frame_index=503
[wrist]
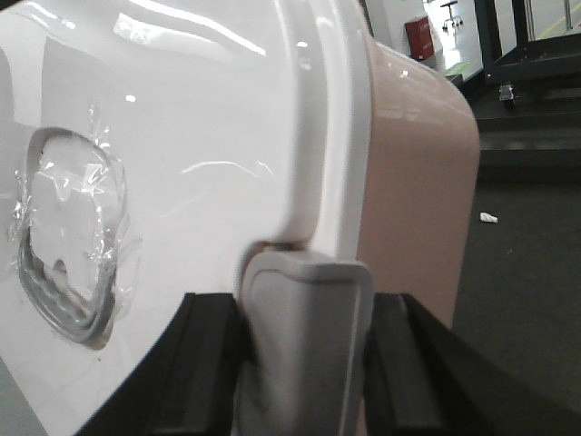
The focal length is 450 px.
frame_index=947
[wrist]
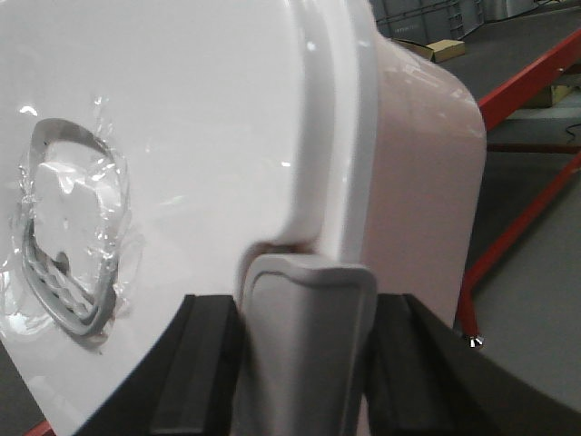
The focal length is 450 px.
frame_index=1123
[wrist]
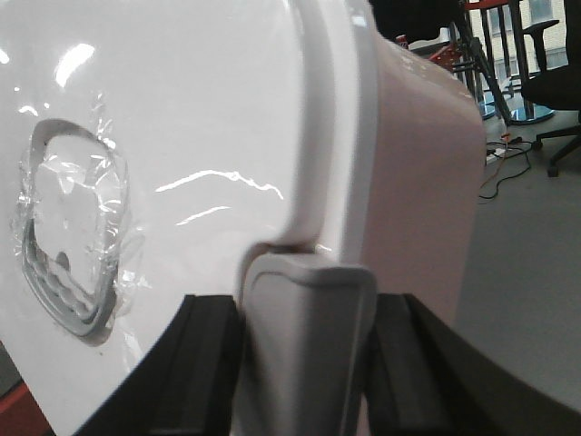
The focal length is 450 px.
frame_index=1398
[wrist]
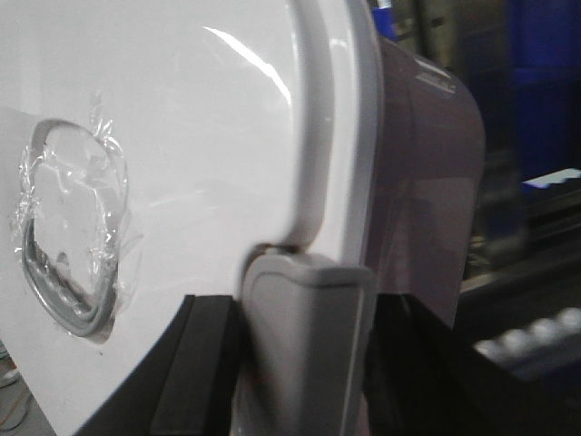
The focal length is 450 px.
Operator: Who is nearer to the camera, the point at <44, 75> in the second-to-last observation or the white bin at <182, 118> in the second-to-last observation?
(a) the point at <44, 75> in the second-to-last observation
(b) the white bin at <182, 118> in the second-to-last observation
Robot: b
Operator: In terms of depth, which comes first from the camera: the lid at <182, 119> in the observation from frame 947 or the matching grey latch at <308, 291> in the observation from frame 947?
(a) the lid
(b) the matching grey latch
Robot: b
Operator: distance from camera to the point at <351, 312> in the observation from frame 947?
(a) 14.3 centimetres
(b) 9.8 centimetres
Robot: b
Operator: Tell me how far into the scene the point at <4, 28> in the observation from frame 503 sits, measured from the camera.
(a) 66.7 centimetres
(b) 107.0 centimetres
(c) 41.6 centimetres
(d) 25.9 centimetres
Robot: d
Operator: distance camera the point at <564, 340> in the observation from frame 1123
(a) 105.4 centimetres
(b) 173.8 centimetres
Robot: a
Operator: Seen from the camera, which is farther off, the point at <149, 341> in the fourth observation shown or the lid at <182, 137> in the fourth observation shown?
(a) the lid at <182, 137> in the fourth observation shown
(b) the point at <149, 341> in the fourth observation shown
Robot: b
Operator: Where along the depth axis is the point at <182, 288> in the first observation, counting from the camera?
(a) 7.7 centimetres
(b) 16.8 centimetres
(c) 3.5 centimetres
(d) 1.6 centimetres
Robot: b
